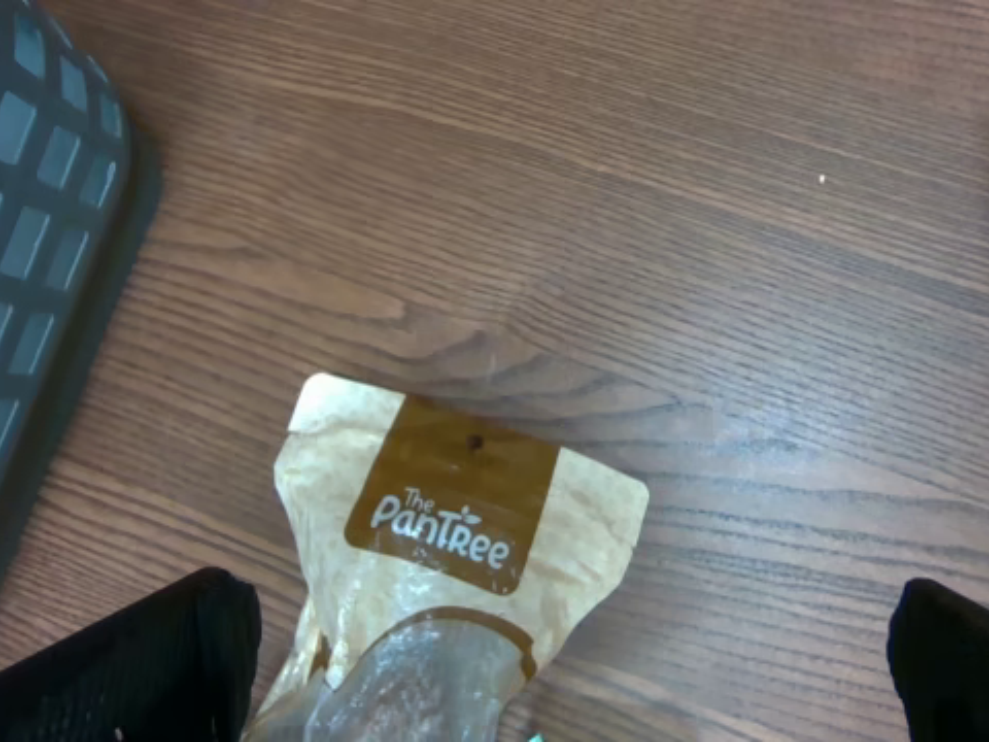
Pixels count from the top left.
quick check: the brown snack pouch left or right of the tool tip
Use a full sentence.
Answer:
Relative to the gripper, the brown snack pouch is on the left.
From what the wrist cam shows, up or down to be dead-on the grey basket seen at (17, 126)? Use a full sentence.
Answer:
For the jaws to point directly at the grey basket, the camera frame direction is up.
What's the lateral misalignment of the grey basket relative to the jaws (centimeters)? Use a full sentence.
Answer:
Measured left/right from the fingertips, the grey basket sits 18.5 cm to the left.
Still short of the grey basket after the jaws advance 20 cm straight ahead? Write 1 for yes and 0 for no.
Answer:
0
